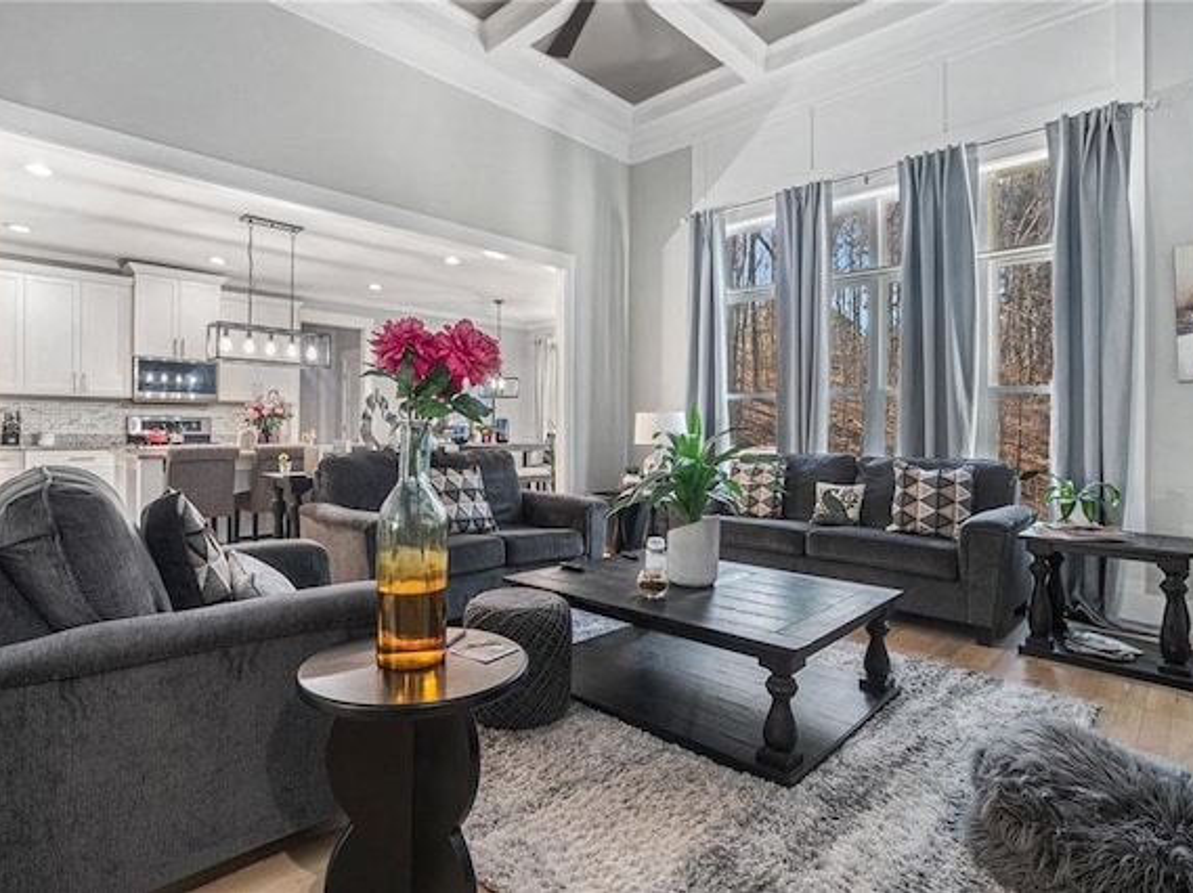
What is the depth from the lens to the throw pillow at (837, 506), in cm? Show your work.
Opposite edges: (813, 504), (862, 503)
Physical size parallel to the image plane ≈ 30.4 cm
Size in the image = √((862 - 813)² + (504 - 503)²) = 49 px
Focal length ≈ 670 px
Depth = focal length × physical size / size in the image = 670 × 30.4 / 49 = 415.7 cm
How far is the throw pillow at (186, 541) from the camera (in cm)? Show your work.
Opposite edges: (165, 491), (215, 604)
Physical size parallel to the image plane ≈ 32.3 cm
Size in the image = √((215 - 165)² + (604 - 491)²) = 124 px
Depth = focal length × physical size / size in the image = 670 × 32.3 / 124 = 174.5 cm
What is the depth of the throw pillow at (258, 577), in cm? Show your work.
Opposite edges: (232, 585), (294, 585)
Physical size parallel to the image plane ≈ 18.2 cm
Size in the image = 294 - 232 = 62 px
Depth = focal length × physical size / size in the image = 670 × 18.2 / 62 = 196.7 cm
